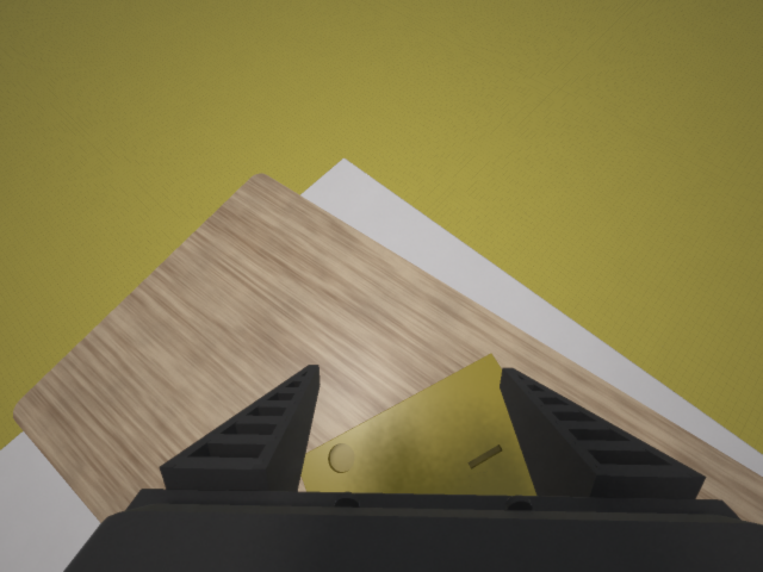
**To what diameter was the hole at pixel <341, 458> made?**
2.2 cm

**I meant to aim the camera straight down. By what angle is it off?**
22°

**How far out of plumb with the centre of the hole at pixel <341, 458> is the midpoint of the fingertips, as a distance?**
6.9 cm

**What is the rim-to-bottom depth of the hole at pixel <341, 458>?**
0.8 cm

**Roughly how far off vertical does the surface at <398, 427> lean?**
90°

